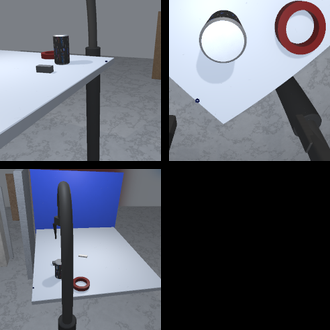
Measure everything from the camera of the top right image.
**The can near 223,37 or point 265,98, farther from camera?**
Point 265,98, by depth.

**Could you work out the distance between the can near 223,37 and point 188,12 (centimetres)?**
That's roughly 14 centimetres.

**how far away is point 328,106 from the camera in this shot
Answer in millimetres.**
Maybe 1643 millimetres.

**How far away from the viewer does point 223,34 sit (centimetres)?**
It's 22 centimetres away.

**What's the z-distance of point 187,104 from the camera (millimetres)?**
I'd estimate 1426 millimetres.

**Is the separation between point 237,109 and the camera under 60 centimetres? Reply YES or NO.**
YES

